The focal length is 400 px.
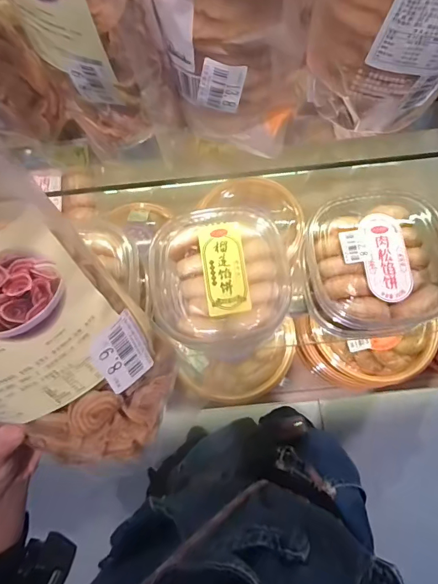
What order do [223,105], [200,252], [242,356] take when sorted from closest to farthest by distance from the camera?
1. [223,105]
2. [200,252]
3. [242,356]

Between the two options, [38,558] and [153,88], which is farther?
[38,558]

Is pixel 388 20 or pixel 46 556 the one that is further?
pixel 46 556

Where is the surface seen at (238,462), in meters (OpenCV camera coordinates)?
(0.025, 0.205, 0.498)

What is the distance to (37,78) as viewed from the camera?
11.58 inches

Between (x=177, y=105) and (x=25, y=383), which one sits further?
(x=177, y=105)

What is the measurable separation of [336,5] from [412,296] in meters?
0.322

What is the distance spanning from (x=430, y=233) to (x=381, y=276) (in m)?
0.104

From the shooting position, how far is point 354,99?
0.934 feet

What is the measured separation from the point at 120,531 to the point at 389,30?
414 mm

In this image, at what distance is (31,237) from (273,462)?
1.354 ft

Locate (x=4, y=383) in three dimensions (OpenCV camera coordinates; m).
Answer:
(-0.113, 0.048, 0.218)

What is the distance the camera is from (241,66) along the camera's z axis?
0.254 m

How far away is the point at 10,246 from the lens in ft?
0.614

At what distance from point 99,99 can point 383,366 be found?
662 mm

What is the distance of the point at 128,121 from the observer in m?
0.283

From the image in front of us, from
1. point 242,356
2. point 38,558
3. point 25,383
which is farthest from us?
point 242,356

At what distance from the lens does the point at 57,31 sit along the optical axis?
21.8 cm

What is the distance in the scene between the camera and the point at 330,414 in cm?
137.5

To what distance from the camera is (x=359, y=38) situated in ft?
0.815

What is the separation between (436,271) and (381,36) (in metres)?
0.330

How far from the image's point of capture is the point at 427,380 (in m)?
0.913

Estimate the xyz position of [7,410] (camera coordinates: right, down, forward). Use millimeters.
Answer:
(-117, 65, 230)
